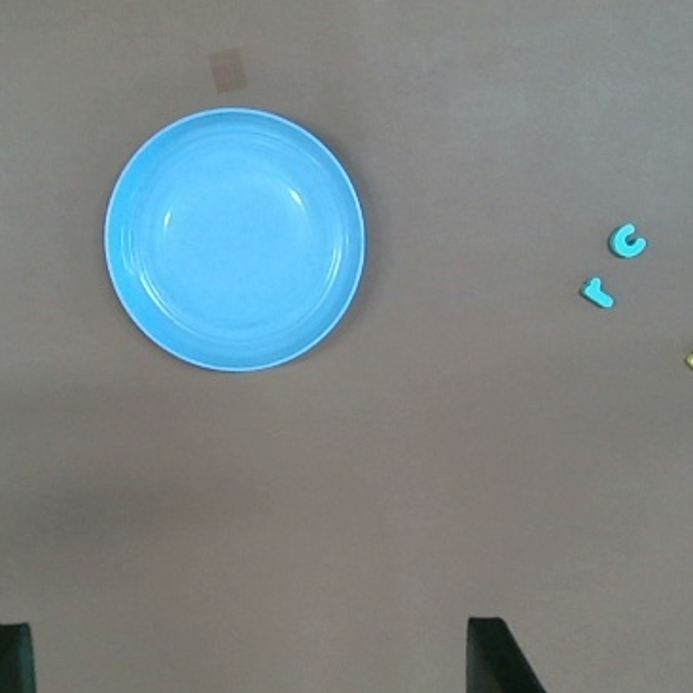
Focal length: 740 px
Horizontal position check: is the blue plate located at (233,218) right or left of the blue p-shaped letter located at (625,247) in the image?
Left
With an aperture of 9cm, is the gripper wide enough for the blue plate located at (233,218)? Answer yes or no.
No
